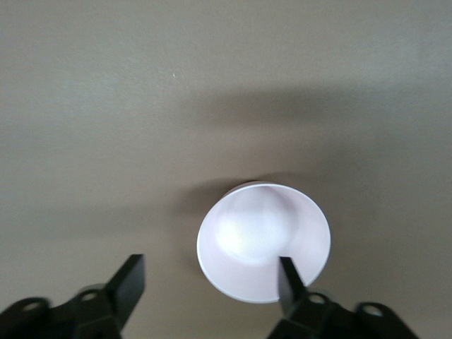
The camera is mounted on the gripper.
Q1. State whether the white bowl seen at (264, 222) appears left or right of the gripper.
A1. right

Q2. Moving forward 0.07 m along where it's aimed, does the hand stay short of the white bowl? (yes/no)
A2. yes

